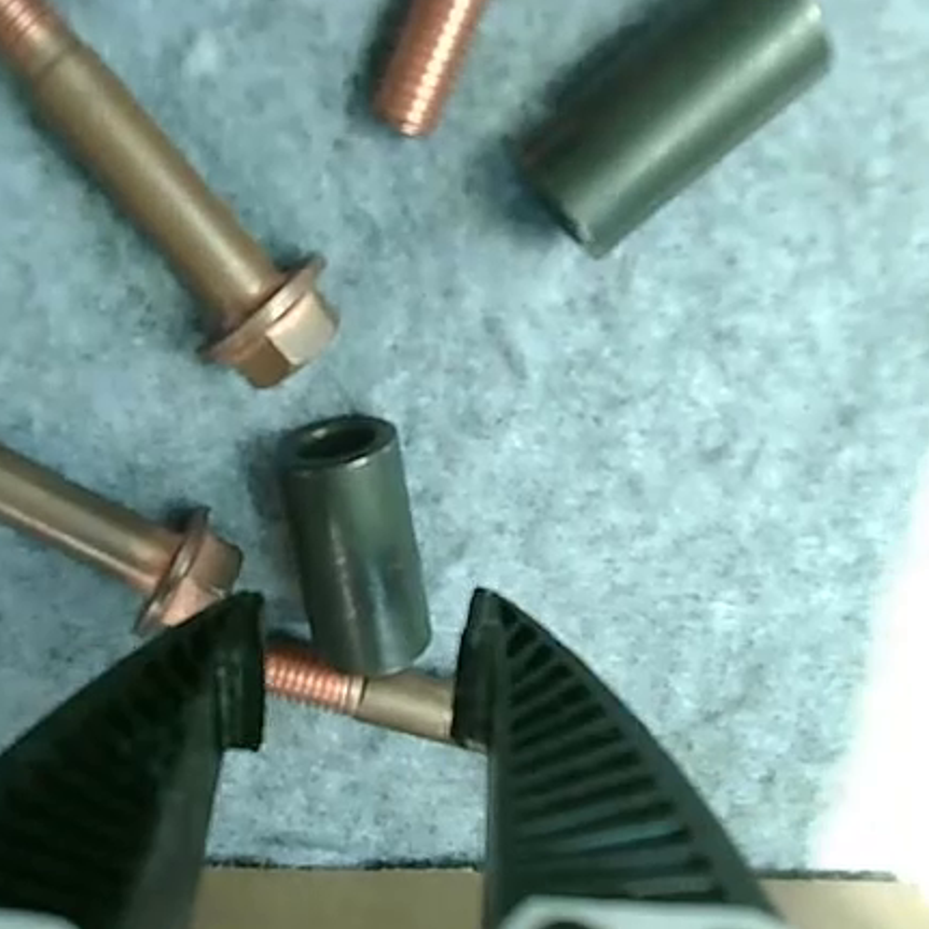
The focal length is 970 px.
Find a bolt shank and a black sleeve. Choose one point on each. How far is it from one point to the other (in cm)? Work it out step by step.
Bolt shank: pixel (361, 686), depth ≈ 15.1 cm
Black sleeve: pixel (352, 539), depth ≈ 13.1 cm
Gap across the image ≈ 2.5 cm
Depth gap = 15.1 − 13.1 = 2.0 cm
Straight-line distance = √(gap across the image² + depth gap²) = √(2.5² + 2.0²) = 3.2 cm
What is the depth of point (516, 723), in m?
0.100
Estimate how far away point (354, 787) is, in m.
0.167
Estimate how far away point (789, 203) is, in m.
0.132
